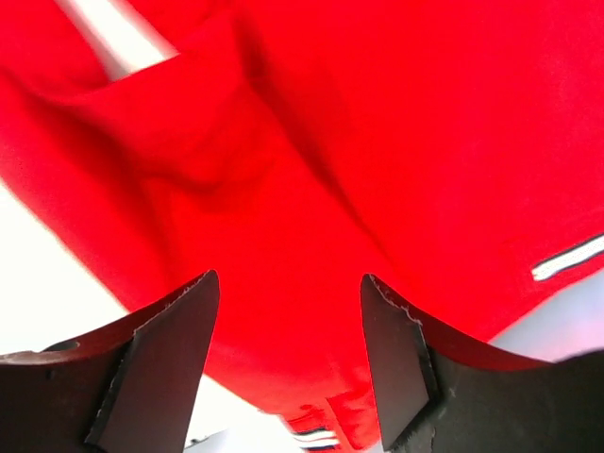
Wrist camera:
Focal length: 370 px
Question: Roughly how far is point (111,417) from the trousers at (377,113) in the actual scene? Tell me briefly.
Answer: It's about 18.6 centimetres.

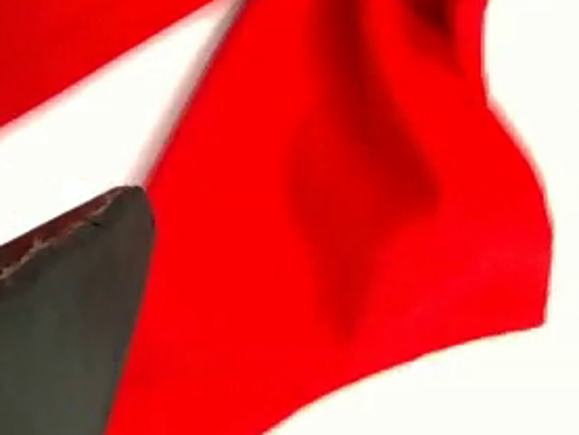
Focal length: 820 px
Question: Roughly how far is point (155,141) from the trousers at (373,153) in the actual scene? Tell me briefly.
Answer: It's about 6.3 centimetres.

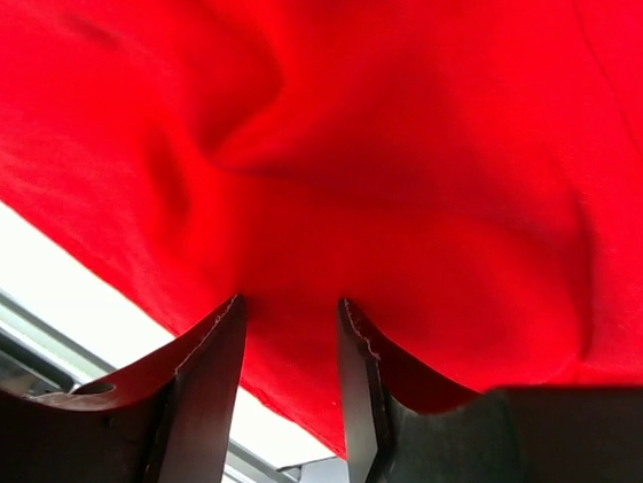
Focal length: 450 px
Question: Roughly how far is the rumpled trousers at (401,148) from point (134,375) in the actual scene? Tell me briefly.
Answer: It's about 8.0 centimetres.

